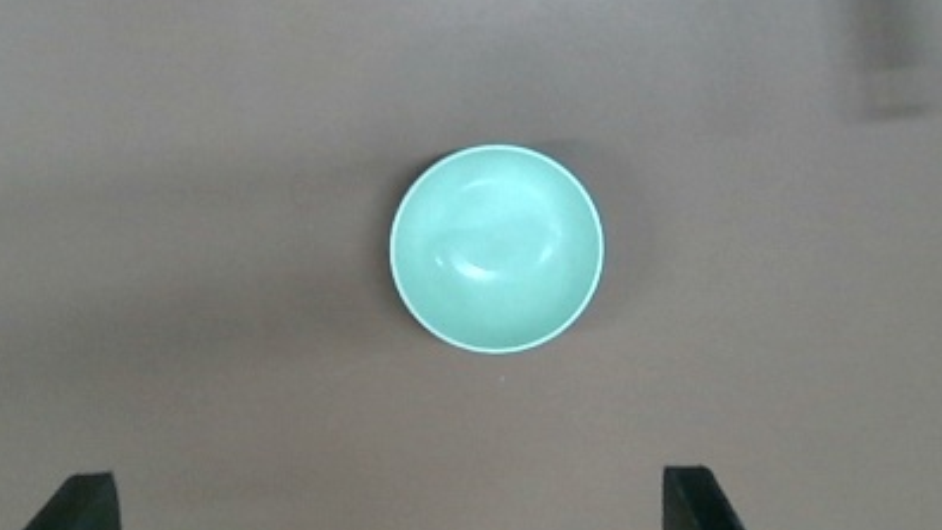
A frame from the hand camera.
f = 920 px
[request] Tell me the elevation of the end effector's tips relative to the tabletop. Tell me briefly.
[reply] I'd estimate 46.5 cm.
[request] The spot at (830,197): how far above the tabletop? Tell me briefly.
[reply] Its height is 0.0 cm.
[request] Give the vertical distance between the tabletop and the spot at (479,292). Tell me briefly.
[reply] Its height is 1.5 cm.
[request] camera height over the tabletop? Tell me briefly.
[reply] It's 61.9 cm up.
